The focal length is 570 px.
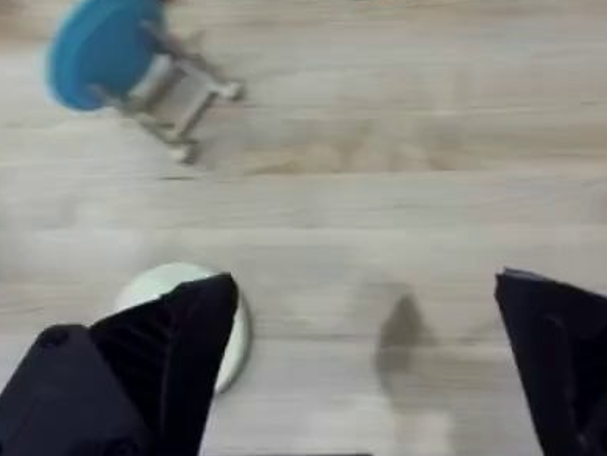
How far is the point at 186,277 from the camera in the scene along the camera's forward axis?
1.563ft

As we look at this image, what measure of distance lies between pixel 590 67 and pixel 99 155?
42.0 cm

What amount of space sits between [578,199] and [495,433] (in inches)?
7.21

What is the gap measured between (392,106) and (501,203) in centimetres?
11.9

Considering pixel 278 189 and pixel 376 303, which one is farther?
pixel 278 189

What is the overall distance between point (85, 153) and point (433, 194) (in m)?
0.311

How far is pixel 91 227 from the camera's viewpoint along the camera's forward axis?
51.6cm

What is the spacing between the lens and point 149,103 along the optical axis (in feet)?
1.723

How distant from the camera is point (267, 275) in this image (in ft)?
1.525

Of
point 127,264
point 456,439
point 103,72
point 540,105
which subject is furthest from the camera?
point 127,264

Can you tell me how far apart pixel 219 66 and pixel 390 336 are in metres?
0.278

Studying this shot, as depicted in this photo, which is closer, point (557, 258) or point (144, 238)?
point (557, 258)

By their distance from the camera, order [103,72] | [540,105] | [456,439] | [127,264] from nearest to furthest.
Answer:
[456,439] → [540,105] → [103,72] → [127,264]

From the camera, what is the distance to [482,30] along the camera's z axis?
459 millimetres

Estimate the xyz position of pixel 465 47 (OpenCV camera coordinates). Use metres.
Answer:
(0.133, -0.148, 0.460)

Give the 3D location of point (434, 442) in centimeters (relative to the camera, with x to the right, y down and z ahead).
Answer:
(9.5, 15.6, 40.4)

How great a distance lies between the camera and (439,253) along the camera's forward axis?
431 millimetres

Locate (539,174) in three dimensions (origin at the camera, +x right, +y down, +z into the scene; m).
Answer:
(0.180, -0.041, 0.422)

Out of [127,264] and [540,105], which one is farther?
[127,264]

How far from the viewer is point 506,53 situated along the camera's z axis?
449 mm

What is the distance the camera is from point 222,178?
19.39 inches

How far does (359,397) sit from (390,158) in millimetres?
188

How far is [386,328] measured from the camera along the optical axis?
1.410 feet
